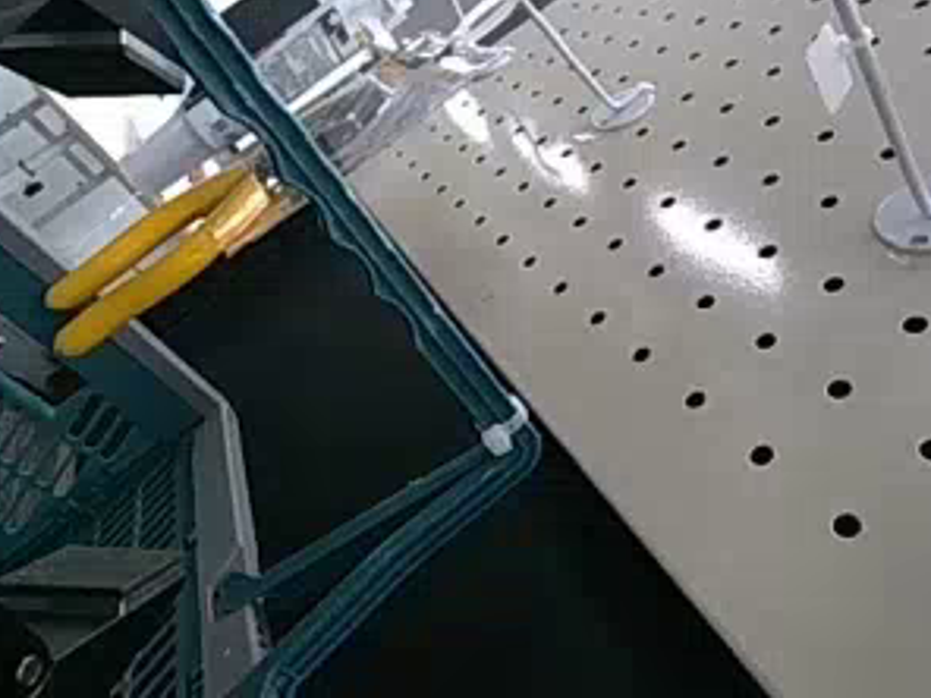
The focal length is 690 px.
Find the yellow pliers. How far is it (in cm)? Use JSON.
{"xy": [231, 202], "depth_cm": 26.5}
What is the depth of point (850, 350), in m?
0.197
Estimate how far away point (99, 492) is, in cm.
33.1
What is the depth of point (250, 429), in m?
0.350
